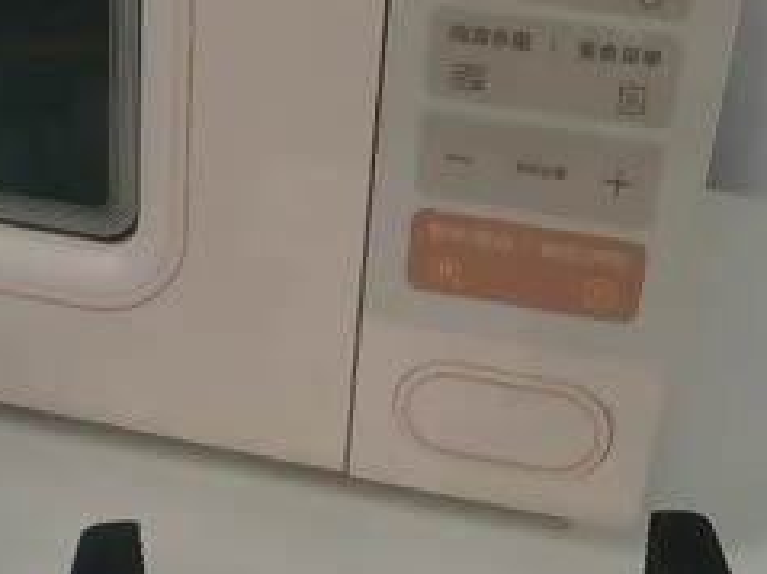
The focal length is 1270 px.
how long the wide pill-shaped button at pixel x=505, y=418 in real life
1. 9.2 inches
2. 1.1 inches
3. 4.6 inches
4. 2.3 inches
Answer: 4
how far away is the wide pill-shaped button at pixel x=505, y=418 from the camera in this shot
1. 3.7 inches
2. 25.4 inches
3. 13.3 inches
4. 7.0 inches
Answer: 3
